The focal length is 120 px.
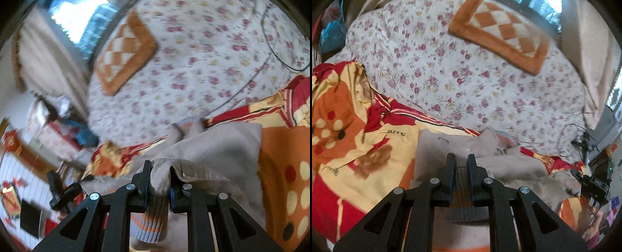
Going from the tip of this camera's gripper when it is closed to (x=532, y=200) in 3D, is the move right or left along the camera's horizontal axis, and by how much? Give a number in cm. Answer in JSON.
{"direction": "right", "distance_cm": 4.4}

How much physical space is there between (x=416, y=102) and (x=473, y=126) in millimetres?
219

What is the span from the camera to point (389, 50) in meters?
0.328

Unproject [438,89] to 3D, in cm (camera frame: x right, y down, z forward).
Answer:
(-7.8, -12.5, 38.3)

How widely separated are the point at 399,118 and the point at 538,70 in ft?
1.835

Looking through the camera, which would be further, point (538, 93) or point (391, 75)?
point (538, 93)

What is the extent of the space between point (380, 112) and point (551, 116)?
2.457 feet

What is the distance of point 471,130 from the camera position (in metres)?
0.434

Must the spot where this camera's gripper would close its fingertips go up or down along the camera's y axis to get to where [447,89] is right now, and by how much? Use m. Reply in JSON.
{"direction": "up", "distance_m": 0.161}

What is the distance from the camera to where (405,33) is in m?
0.317

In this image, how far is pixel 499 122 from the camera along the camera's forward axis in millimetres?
433

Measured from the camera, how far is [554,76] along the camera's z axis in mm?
393

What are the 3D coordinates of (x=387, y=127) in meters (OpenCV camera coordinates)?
(-0.215, 0.002, 0.302)

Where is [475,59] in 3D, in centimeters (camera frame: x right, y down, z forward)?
(4.9, -24.0, 37.6)

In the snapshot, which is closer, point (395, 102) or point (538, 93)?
point (395, 102)

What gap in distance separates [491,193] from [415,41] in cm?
49.0

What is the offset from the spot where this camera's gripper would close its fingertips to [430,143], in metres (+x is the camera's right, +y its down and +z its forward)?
(-0.075, 0.004, 0.151)

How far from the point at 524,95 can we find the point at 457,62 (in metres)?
0.307

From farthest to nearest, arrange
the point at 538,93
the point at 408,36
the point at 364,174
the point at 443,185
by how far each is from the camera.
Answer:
the point at 538,93 > the point at 408,36 > the point at 364,174 > the point at 443,185

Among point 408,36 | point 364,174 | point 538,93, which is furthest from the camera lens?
point 538,93

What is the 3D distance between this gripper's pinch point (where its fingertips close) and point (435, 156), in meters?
0.147

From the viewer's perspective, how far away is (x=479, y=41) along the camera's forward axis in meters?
0.338

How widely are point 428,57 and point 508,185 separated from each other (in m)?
0.455

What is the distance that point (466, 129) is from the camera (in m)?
0.430

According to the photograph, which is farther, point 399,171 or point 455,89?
point 455,89

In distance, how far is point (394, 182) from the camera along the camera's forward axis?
8.04 inches

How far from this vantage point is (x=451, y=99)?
0.394 m
